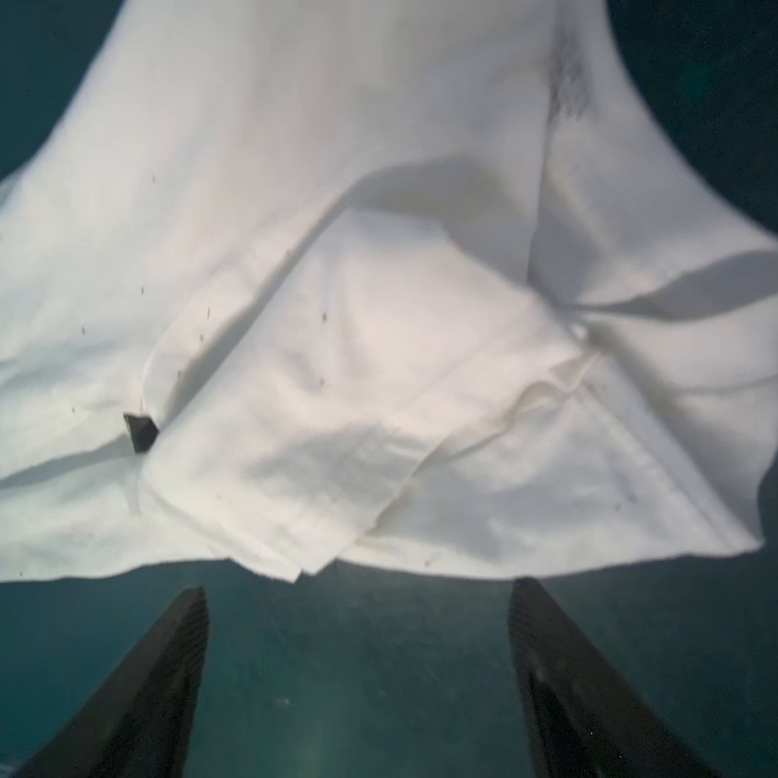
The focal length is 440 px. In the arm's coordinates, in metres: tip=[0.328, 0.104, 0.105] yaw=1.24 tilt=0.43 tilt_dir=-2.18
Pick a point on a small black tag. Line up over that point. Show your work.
Small black tag: at (140, 432)
Going straight down, the gripper lands at: (419, 441)
Gap right in the image ≈ -0.155 m
Gap up in the image ≈ -0.034 m (measured in the arm's xy plane; from this camera angle, the point appears above the landing spot)
Image right, in the arm's axes = (cos(yaw), sin(yaw)) = (cos(1.24), sin(1.24)) = (0.325, 0.946)
Image up, in the arm's axes = (-sin(yaw), cos(yaw)) = (-0.946, 0.325)
Move = gap right · image right + gap up · image up = -0.155 · (0.325, 0.946) + (-0.034) · (-0.946, 0.325) = (-0.018, -0.158) m
Target = tip + move = (0.328, 0.104) + (-0.018, -0.158) = (0.310, -0.054) m
Length of the move = √((-0.018)² + (-0.158)²) = 0.159 m
Lined up before the move (within 0.02 m)? 0.159 ≥ 0.02, so no
